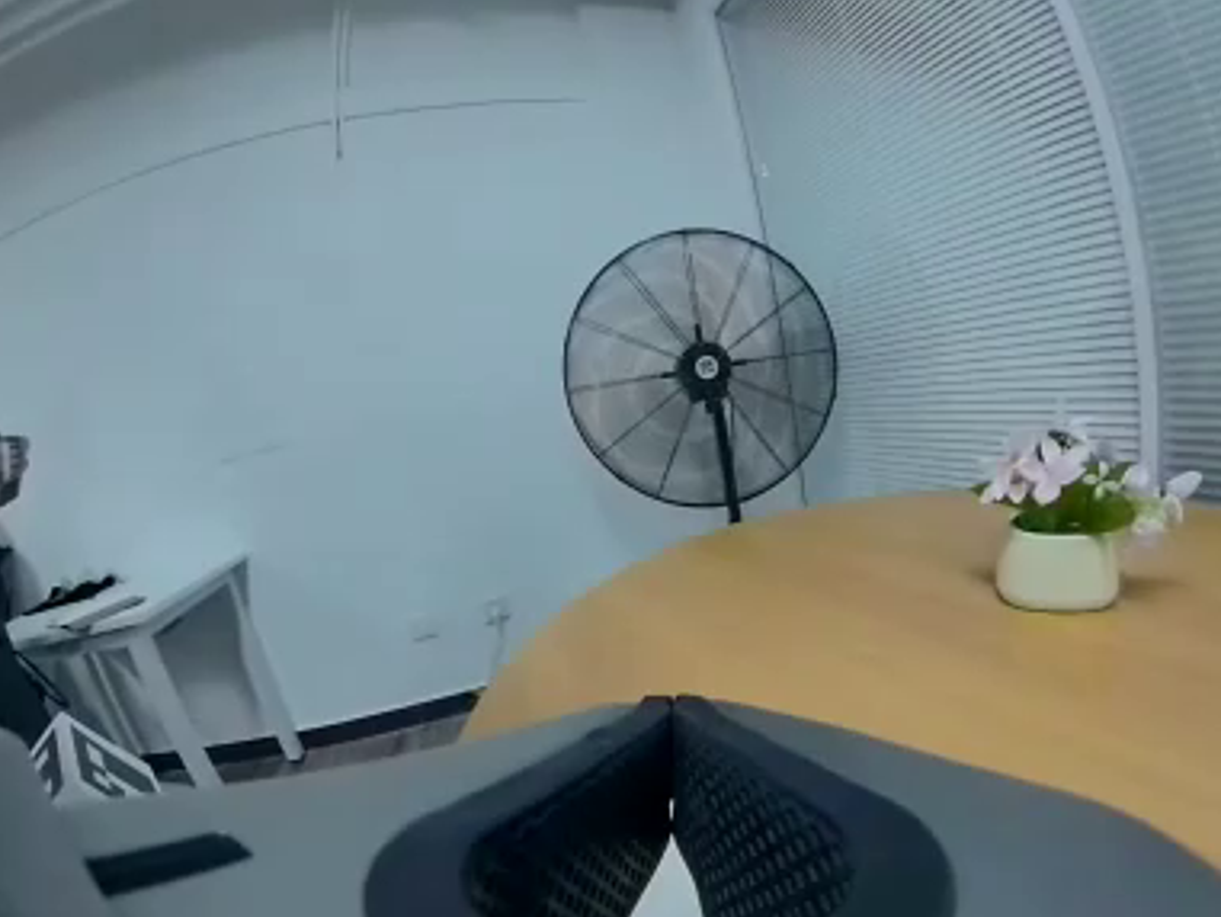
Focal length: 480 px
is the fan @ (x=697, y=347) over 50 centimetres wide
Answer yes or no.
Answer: yes
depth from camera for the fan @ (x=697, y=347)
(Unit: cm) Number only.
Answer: 135
